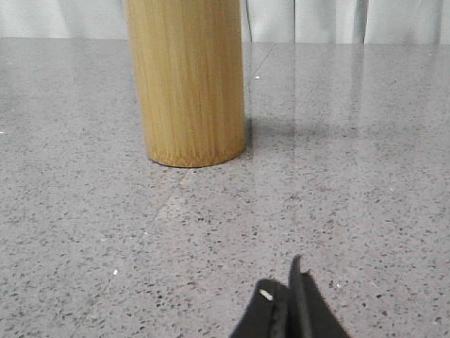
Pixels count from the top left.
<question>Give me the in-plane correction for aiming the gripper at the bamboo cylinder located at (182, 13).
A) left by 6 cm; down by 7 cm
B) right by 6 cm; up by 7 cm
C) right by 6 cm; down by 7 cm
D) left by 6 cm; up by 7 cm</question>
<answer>D</answer>
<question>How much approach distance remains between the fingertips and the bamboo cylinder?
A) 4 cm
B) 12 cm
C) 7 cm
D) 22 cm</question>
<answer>D</answer>
